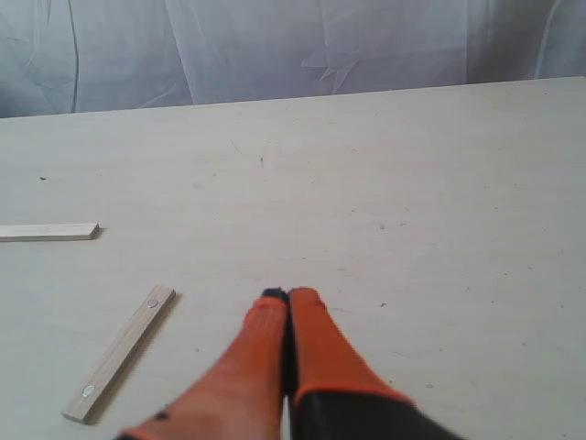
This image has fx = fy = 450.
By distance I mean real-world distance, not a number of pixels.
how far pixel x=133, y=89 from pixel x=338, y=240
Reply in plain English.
Straight line: 613 millimetres.
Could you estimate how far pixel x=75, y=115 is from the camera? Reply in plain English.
Pixel x=75, y=115 sits about 708 millimetres away.
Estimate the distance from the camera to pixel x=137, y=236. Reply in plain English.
I'd estimate 433 millimetres.
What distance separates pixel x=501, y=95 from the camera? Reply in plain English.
Approximately 615 millimetres.
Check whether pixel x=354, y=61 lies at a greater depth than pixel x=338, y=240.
Yep
